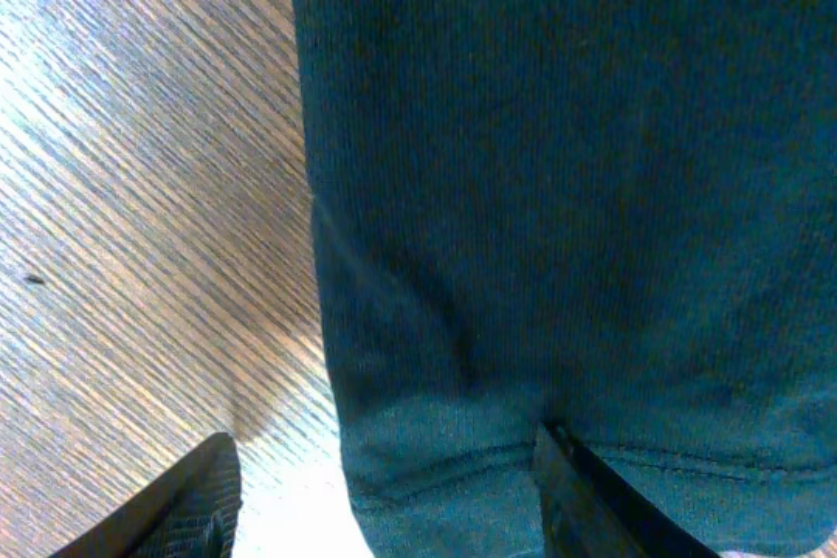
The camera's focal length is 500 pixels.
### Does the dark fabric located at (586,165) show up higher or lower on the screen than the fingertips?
higher

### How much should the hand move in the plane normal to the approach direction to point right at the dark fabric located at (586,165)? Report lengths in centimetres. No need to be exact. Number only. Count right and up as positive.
[4, 5]

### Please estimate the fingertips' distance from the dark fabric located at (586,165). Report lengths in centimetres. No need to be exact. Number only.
7

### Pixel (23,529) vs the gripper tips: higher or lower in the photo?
lower

